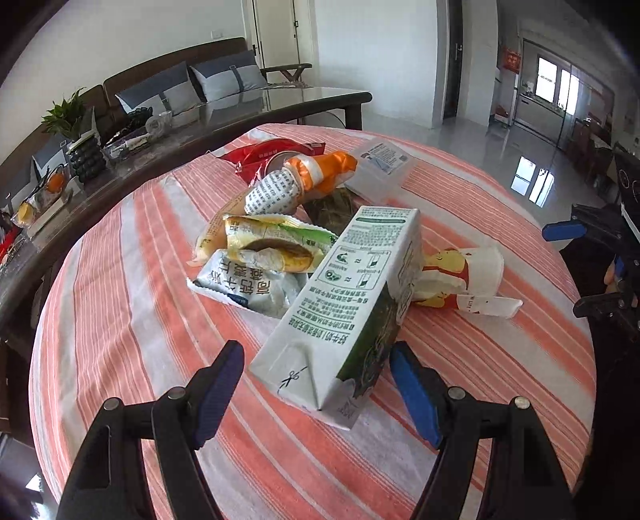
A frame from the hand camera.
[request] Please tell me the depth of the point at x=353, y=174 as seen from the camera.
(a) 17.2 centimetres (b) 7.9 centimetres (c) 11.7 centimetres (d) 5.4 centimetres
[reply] a
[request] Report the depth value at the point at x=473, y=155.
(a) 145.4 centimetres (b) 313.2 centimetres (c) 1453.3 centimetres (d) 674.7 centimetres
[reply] a
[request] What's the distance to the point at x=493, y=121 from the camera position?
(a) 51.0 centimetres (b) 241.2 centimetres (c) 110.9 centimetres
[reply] b
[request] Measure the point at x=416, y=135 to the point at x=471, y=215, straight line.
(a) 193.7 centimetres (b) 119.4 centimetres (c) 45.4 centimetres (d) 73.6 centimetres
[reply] a
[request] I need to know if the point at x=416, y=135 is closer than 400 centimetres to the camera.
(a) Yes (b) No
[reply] a
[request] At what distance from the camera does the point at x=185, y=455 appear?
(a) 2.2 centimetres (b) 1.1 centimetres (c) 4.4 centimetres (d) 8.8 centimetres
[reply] c
